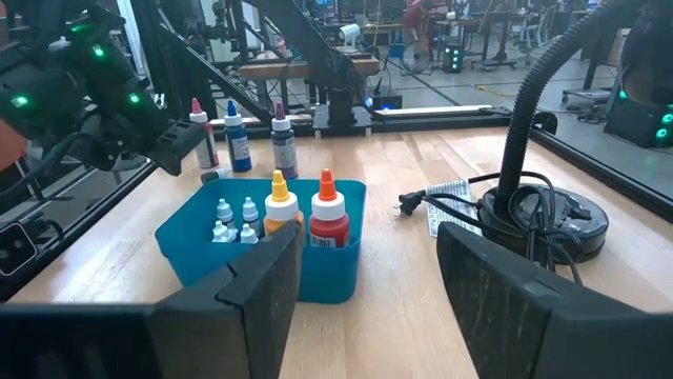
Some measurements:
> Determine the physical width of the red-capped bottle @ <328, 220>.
25 millimeters wide.
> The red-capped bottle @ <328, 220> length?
It's 61 millimeters long.
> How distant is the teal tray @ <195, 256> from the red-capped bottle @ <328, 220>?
They're about 117 millimeters apart.
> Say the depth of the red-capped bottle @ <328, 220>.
It's 271 millimeters away.
